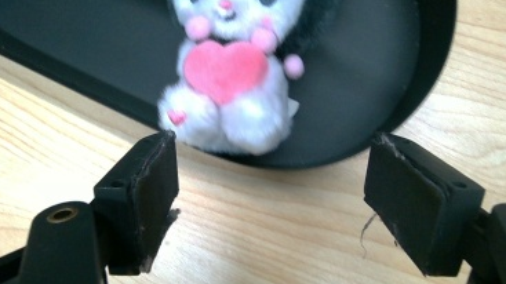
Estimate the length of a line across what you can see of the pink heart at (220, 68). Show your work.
Real size ≈ 3.0 cm
Endpoints: (192, 86), (257, 47)
Size in the image = √((257 − 192)² + (86 − 47)²) = 76 px
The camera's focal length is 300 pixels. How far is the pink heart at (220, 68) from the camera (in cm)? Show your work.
Depth = focal length × real size / size in the image = 300 × 3.0 / 76 = 11.8 cm
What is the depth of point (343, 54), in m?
0.159
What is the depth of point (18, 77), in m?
0.170
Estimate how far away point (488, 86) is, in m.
0.155
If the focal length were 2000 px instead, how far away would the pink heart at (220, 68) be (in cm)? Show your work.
Depth = focal length × real size / size in the image = 2000 × 3.0 / 76 = 78.9 cm
